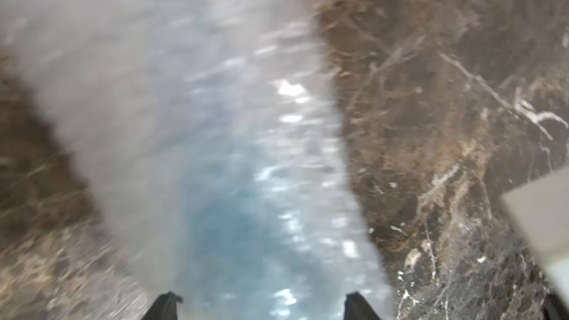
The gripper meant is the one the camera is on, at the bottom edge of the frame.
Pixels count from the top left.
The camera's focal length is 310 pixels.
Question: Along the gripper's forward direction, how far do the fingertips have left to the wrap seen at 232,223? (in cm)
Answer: 5.5

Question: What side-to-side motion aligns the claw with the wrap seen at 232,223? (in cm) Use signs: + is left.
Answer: 1.3

